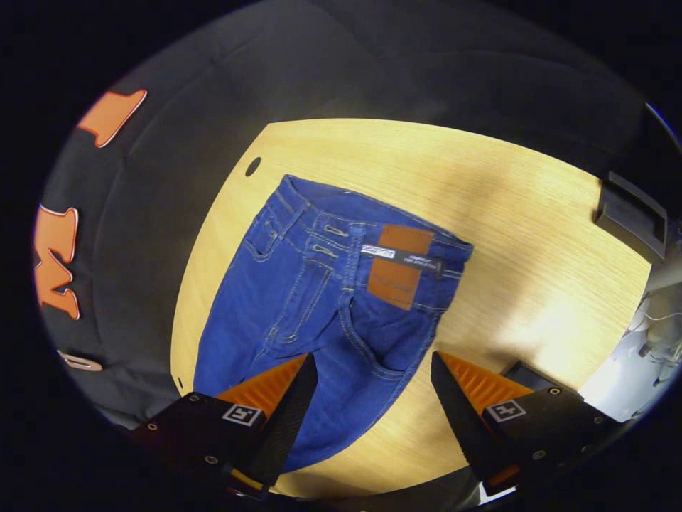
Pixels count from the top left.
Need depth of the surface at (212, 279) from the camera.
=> about 40.1 cm
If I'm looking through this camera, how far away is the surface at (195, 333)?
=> about 43.4 cm
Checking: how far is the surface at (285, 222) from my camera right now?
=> about 27.6 cm
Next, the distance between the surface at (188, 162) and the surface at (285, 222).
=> about 39.3 cm
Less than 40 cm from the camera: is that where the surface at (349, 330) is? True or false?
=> true
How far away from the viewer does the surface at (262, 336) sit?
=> about 24.5 cm
